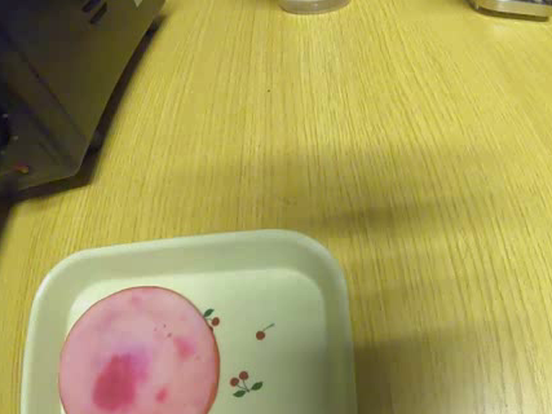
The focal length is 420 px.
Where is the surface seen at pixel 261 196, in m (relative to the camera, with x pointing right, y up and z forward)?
(-0.007, 0.006, 0.210)

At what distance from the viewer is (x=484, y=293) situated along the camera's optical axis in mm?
153

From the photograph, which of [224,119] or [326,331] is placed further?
[224,119]

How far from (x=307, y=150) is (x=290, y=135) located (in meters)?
0.02

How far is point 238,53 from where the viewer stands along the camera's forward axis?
1.007 feet

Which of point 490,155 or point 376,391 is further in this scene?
point 490,155

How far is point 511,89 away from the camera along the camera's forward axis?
0.751 feet

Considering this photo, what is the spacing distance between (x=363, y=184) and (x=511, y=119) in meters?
0.10

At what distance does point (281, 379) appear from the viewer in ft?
0.51

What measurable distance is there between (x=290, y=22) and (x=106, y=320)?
290 mm

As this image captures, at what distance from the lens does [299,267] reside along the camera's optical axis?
7.11 inches

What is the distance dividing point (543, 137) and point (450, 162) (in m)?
0.06

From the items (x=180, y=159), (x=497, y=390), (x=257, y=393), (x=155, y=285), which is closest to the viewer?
(x=497, y=390)

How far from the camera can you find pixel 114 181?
0.24 meters

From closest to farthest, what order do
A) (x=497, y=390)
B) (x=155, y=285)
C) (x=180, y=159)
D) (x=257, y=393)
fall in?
1. (x=497, y=390)
2. (x=257, y=393)
3. (x=155, y=285)
4. (x=180, y=159)

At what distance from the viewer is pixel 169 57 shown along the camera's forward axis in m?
0.33

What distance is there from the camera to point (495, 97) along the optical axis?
0.23 m

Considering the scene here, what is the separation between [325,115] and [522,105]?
11.9cm

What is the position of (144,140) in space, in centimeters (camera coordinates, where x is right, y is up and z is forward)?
(-8.5, 5.2, 26.2)

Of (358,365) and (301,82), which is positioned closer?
(358,365)

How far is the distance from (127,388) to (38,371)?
0.172 feet

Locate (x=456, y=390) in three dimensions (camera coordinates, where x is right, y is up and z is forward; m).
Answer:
(0.067, -0.076, 0.132)

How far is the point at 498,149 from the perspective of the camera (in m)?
0.20
